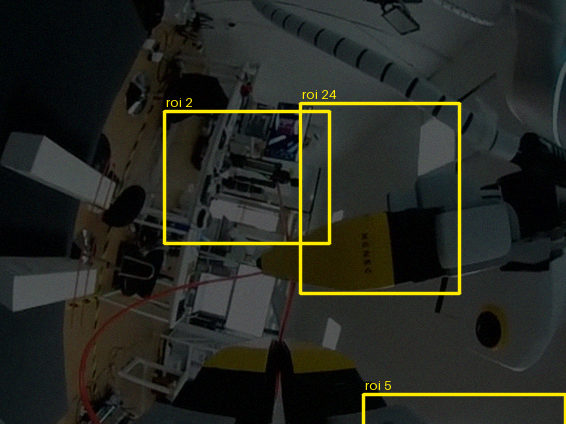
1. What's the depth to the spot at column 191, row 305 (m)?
2.35 m.
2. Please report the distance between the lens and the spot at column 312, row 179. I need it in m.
6.35 m.
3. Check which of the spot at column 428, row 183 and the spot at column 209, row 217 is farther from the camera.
The spot at column 209, row 217.
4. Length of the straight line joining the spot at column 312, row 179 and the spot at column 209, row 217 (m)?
4.36 m.
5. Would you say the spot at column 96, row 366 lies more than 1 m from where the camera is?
Yes.
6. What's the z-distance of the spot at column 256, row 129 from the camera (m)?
2.62 m.
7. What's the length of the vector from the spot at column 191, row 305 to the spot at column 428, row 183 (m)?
2.58 m.
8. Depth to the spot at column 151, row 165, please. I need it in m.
2.54 m.
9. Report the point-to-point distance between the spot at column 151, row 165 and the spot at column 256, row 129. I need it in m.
1.13 m.
